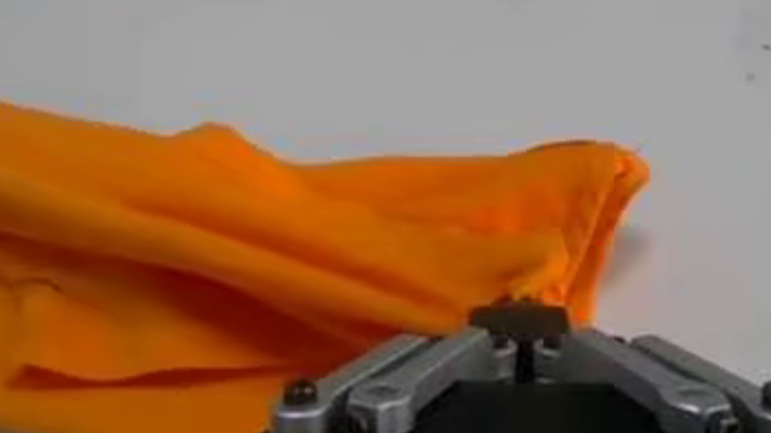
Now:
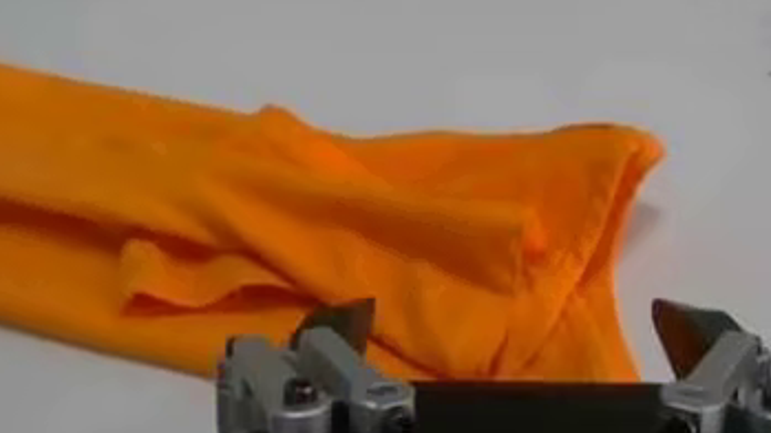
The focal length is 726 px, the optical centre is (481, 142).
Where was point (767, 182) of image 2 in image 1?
[752, 203]
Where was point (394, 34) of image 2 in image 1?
[349, 40]
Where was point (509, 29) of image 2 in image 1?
[475, 34]
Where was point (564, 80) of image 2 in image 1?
[532, 90]
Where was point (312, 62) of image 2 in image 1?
[256, 74]
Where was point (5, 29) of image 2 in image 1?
out of view
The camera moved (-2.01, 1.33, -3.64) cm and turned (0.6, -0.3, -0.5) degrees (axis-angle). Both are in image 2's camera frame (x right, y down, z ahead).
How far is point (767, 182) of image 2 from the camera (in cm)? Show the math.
Same point in image 1: (752, 203)
Lens distortion: small
With the camera's turn undone = (752, 203) rotated by (-0.6, 0.3, 0.5) degrees = (756, 213)
Parallax in y = 213 - 182 = 31 px
Pixels from centre = 213 - 142 = 71 px
Depth = (focal length * move down - pixels from centre * move ahead) / parallax = (726 * 1.33 - 71 * (-3.64)) / 31 = (965.58 - (-258.44)) / 31 = 1224.02 / 31 = 39.5 cm
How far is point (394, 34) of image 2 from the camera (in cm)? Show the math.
Same point in image 1: (349, 40)
Lens distortion: small
With the camera's turn undone = (349, 40) rotated by (-0.6, 0.3, 0.5) degrees = (354, 47)
Parallax in x = 354 - 394 = -40 px
Pixels from centre = 354 - 481 = -127 px
Depth = (focal length * move right - pixels from centre * move ahead) / parallax = (726 * (-2.01) - (-127) * (-3.64)) / (-40) = (-1459.26 - 462.28) / (-40) = -1921.54 / (-40) = 48.0 cm
